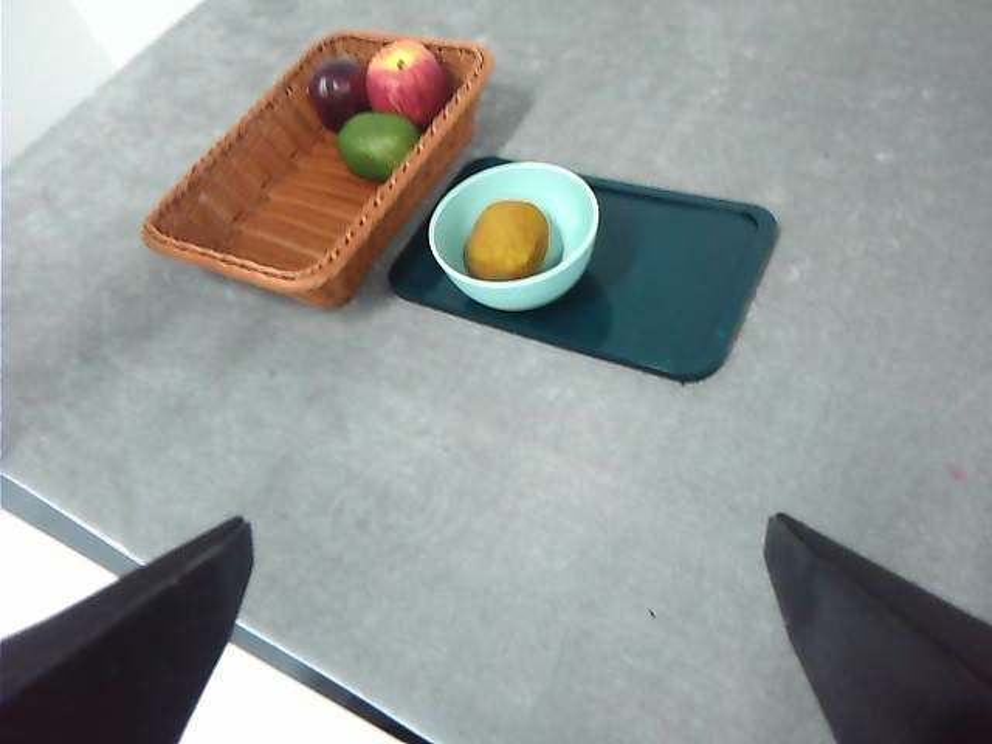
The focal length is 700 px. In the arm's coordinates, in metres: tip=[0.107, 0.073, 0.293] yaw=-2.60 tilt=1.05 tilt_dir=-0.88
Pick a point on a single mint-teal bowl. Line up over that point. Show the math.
Single mint-teal bowl: pixel (572, 251)
Where the gripper would land: below the image
Gap right in the image ~ -0.011 m
Gap up in the image ~ 0.327 m
Image right, in the arm's axes = (cos(yaw), sin(yaw)) = (cos(-2.60), sin(-2.60)) = (-0.857, -0.516)
Image up, in the arm's axes = (-sin(yaw), cos(yaw)) = (0.516, -0.857)
Move = gap right * image right + gap up * image up = -0.011 * (-0.857, -0.516) + 0.327 * (0.516, -0.857) = (0.178, -0.275) m
Goal = tip + move = (0.107, 0.073) + (0.178, -0.275) = (0.285, -0.202) m
Distance to move = sqrt(0.178**2 + (-0.275)**2) = 0.328 m
Already lined up (within 0.02 m)? 0.328 >= 0.02, so no
